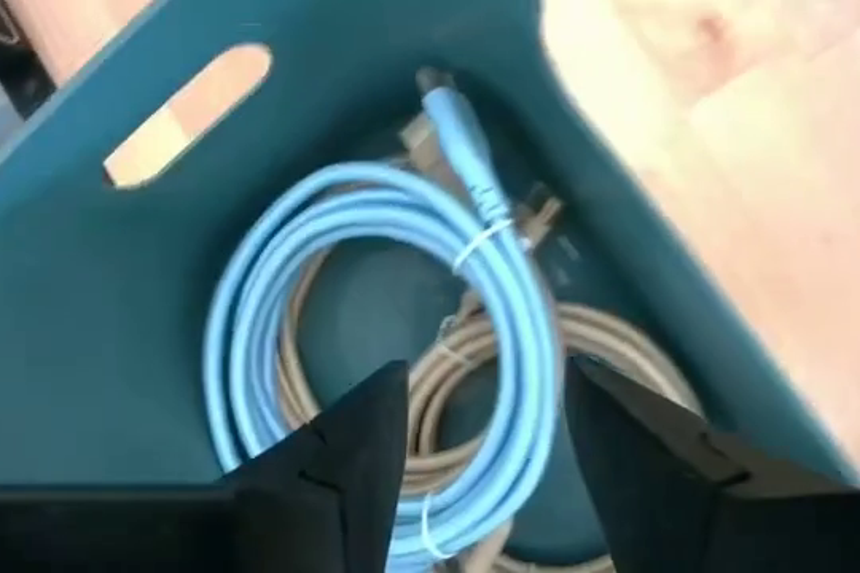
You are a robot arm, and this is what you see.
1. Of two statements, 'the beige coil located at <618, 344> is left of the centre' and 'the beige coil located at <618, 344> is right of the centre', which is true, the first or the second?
the second
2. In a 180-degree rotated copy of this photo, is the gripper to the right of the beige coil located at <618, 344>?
yes
